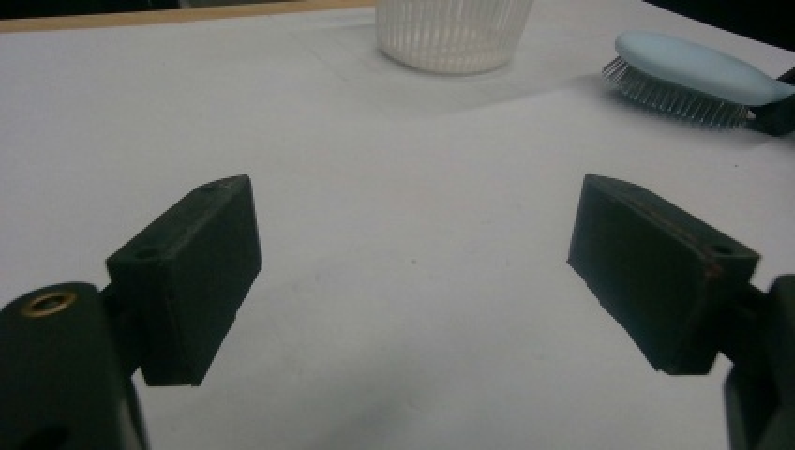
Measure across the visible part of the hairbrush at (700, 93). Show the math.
Physical size: about 5.3 cm
Edges: (692, 119), (714, 51)
Size in the image = sqrt((714 - 692)^2 + (119 - 51)^2) = 71 px
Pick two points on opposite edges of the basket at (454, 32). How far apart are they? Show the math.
Physical size: about 11.7 cm
Edges: (377, 37), (520, 37)
Size in the image = 520 - 377 = 143 px
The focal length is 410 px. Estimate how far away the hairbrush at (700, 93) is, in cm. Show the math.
Distance from the camera = focal length * physical size / size in the image = 410 * 5.3 / 71 = 30.6 cm
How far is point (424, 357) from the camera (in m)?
0.146
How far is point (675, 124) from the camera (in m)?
0.313
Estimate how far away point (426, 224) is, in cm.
19.7
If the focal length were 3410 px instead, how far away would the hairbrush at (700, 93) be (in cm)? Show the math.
Distance from the camera = focal length * physical size / size in the image = 3410 * 5.3 / 71 = 254.5 cm
